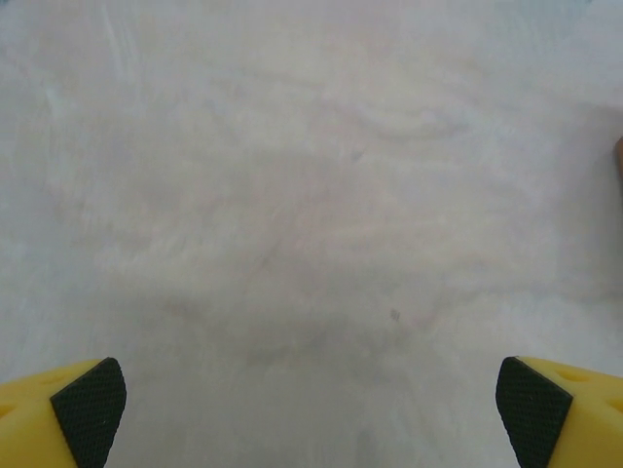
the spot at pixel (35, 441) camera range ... 6.7 centimetres.
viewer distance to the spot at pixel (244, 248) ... 17.6 centimetres.
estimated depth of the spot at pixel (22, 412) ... 6.8 centimetres.
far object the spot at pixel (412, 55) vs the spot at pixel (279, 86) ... The spot at pixel (412, 55).
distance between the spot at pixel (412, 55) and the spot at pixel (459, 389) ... 23.7 centimetres.
